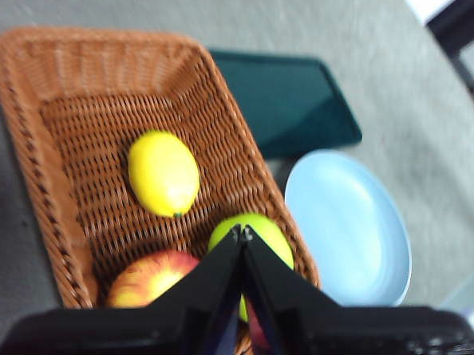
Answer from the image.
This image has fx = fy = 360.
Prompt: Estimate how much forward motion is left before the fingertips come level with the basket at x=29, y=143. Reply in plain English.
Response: 120 mm in the pointing direction.

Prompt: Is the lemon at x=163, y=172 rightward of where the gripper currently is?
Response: No

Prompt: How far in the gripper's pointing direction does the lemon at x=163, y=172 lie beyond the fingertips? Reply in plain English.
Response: 153 mm along the approach axis.

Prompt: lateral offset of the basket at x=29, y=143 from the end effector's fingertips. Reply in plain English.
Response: 143 mm left.

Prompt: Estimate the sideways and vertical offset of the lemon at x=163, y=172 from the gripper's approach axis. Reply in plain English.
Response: Shift 63 mm left and 36 mm down.

